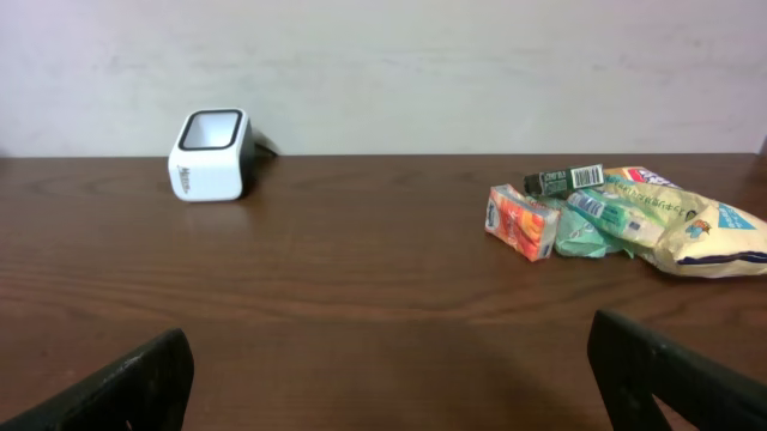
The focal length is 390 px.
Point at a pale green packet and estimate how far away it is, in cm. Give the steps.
Location: (581, 241)
Edge pixels: (566, 256), (589, 222)
Apparent span = √((589 − 566)² + (256 − 222)²) = 41 px
Real span ≈ 3.9 cm
Distance = focal length × real span / apparent span = 390 × 3.9 / 41 = 37.1 cm
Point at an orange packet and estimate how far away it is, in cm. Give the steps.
Location: (520, 220)
Edge pixels: (488, 206), (554, 241)
Apparent span = √((554 − 488)² + (241 − 206)²) = 75 px
Real span ≈ 7.1 cm
Distance = focal length × real span / apparent span = 390 × 7.1 / 75 = 36.9 cm
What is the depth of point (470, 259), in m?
0.389
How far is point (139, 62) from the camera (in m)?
0.562
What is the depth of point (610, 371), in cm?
8.3
